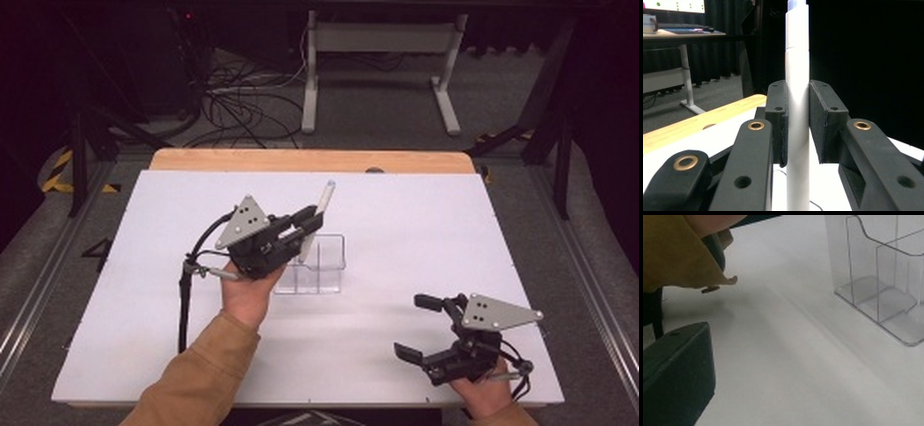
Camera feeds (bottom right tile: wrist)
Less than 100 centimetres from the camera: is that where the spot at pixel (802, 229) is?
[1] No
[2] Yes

2

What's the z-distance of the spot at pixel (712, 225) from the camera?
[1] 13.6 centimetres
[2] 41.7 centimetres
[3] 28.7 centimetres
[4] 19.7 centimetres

3

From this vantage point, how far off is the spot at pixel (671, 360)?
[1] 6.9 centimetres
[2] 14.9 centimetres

1

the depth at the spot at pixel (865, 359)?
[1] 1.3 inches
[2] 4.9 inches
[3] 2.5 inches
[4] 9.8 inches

4

